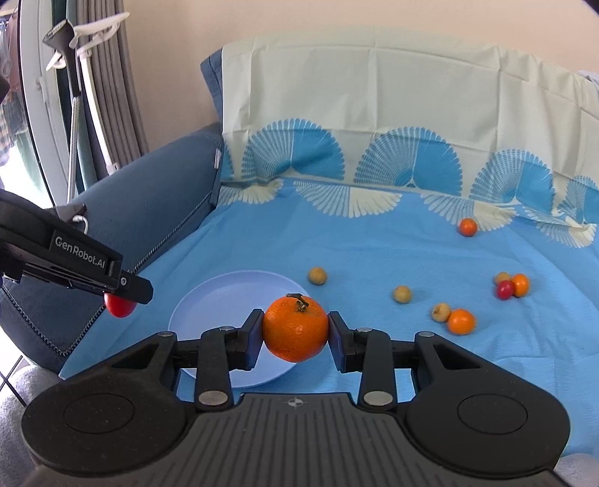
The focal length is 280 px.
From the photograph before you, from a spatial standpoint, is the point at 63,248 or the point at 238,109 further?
the point at 238,109

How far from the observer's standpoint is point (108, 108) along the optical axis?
0.733 m

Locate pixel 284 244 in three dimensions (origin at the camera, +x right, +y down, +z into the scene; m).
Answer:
(-0.022, -0.013, 0.512)

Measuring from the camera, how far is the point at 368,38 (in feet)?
1.628

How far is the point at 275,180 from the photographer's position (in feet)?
2.245

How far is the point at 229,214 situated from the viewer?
60.3 cm

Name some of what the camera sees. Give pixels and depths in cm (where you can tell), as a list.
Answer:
- orange mandarin (295,328): 11.9 cm
- plate (225,296): 40.0 cm
- tomato (120,305)

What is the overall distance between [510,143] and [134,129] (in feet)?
4.062

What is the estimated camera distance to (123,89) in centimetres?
77.5

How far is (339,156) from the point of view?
0.629 metres

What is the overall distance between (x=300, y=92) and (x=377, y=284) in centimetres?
47.2

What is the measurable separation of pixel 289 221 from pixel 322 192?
0.124 meters

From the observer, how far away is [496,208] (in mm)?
518

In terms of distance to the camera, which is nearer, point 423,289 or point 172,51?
point 423,289

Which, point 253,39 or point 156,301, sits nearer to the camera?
point 156,301

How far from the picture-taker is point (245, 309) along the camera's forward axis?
38.2 cm

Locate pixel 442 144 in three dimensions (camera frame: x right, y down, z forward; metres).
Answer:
(0.341, -0.251, 0.560)

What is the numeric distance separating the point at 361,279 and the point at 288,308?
32.0 cm
